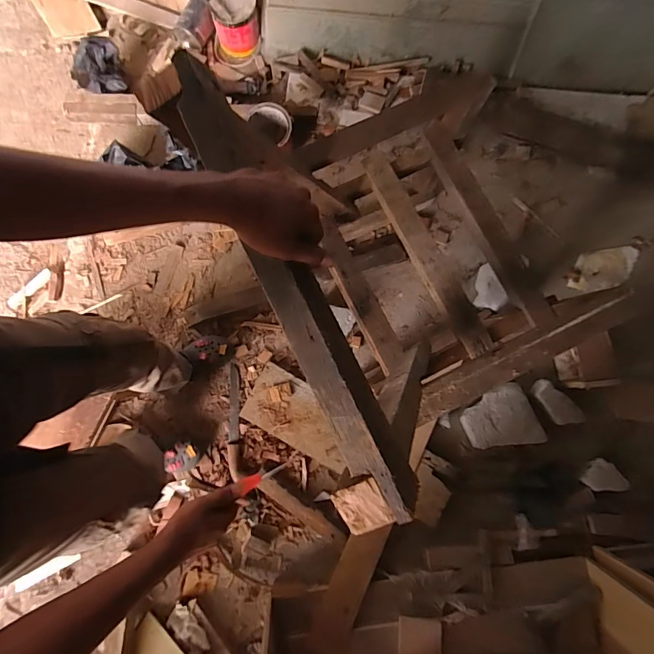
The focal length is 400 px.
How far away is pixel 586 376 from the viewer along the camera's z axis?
4.233 feet

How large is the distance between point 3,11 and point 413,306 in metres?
1.905

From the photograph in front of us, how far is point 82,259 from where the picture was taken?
1.243 metres

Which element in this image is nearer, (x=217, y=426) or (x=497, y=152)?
(x=217, y=426)

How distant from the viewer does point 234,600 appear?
116.7 centimetres

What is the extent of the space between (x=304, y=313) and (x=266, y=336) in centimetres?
88.8

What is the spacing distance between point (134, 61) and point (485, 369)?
62.04 inches

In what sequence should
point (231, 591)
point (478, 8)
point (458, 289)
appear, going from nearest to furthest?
point (458, 289)
point (231, 591)
point (478, 8)

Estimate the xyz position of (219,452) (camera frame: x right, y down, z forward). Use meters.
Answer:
(-0.334, 0.379, 1.209)

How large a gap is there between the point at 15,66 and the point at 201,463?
158.9 centimetres

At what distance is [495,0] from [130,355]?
1.526 meters

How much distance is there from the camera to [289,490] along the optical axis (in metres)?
1.213

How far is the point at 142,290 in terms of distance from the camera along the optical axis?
1.247 metres

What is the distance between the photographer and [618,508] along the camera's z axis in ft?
4.245

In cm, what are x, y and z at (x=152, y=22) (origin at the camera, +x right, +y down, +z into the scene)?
(-62.0, -108.2, 130.6)

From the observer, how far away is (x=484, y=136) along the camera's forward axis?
1361mm

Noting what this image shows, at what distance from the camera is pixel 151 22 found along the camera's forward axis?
1.307 metres

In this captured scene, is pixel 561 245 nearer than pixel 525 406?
No

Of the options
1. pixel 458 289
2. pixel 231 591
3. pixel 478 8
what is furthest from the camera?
pixel 478 8

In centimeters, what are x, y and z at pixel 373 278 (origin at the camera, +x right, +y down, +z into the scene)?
(14.1, -15.9, 128.9)

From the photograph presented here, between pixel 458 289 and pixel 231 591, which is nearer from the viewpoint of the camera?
pixel 458 289

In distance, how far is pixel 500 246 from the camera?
3.226 ft

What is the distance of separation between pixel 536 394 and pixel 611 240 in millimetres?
590
